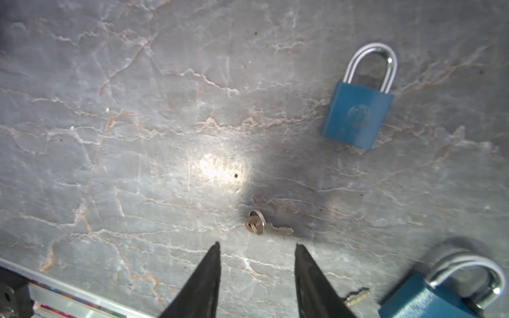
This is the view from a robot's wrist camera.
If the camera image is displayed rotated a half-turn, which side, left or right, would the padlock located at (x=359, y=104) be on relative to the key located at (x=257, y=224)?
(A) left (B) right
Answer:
(A)
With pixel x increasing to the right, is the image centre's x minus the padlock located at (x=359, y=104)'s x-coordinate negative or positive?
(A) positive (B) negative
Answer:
(B)
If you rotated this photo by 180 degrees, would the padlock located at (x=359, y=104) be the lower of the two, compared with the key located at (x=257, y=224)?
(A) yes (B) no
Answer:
(A)
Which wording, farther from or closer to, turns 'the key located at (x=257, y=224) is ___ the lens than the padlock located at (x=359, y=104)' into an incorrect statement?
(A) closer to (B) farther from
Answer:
(A)
